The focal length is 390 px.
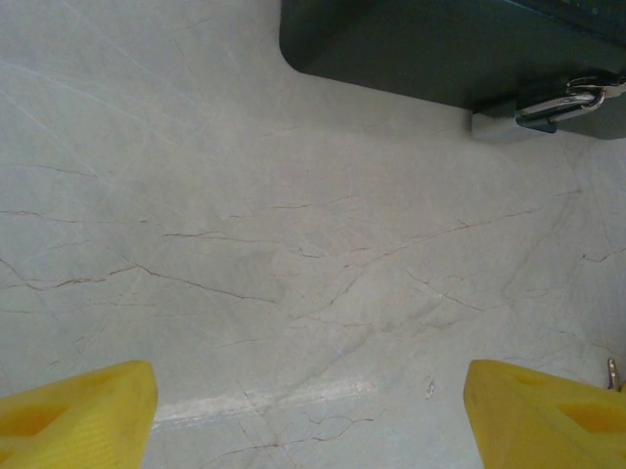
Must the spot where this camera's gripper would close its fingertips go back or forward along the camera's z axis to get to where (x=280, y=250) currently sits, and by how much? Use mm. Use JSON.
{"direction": "forward", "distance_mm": 78}

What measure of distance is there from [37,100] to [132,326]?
0.291 ft

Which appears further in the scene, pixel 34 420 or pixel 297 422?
pixel 297 422

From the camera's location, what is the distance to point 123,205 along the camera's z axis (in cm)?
14.5

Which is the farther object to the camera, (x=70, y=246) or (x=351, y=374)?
(x=351, y=374)

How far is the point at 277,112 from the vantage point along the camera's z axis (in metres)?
0.17

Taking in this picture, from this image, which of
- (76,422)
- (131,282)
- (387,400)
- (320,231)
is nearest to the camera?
(76,422)

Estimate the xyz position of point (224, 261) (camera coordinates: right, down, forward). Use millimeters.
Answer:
(-35, 11, 161)

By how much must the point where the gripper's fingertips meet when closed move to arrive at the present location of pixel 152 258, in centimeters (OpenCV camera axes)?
(-6.2, -2.6, 5.8)

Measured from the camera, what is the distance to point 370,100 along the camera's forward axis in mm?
182

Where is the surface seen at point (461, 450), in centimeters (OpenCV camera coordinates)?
(8.9, 12.5, 22.1)

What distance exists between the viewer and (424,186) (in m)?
0.20

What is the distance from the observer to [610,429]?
0.07 m

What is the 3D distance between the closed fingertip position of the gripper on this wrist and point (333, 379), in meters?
0.10

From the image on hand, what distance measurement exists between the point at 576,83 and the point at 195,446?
0.22 meters

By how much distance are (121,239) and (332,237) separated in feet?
0.29

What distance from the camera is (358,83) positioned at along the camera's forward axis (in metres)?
0.18

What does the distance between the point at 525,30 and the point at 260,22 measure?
0.10 m

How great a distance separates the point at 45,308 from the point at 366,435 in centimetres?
15.7

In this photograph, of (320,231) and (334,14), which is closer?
(334,14)

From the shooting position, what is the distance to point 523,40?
123 mm

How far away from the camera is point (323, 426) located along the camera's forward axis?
0.606ft

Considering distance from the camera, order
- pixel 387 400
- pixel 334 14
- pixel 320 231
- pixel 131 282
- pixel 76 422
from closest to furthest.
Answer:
pixel 76 422 → pixel 334 14 → pixel 131 282 → pixel 320 231 → pixel 387 400

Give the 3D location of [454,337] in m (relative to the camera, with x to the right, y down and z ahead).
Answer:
(0.082, 0.057, 0.213)

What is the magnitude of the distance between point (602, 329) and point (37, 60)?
35.0cm

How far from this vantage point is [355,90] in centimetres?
17.9

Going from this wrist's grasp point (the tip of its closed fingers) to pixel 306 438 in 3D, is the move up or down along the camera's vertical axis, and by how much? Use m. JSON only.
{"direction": "down", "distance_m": 0.061}
